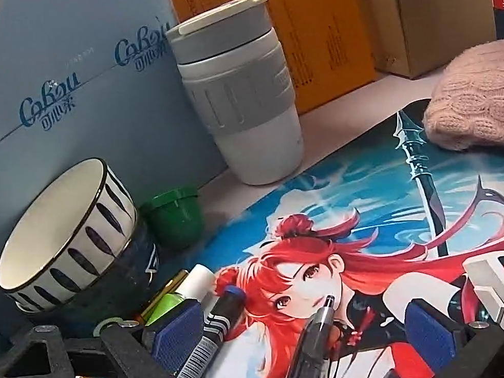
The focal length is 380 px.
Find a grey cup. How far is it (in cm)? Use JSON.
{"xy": [239, 88], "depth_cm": 26.0}
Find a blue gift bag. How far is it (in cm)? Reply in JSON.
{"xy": [34, 42], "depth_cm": 20.6}
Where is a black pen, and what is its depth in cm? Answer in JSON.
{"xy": [314, 350], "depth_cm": 17.4}
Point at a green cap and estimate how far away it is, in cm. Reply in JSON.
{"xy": [175, 216], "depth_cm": 26.3}
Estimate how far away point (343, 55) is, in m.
0.408
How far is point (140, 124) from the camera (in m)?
0.286
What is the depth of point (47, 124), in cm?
23.4
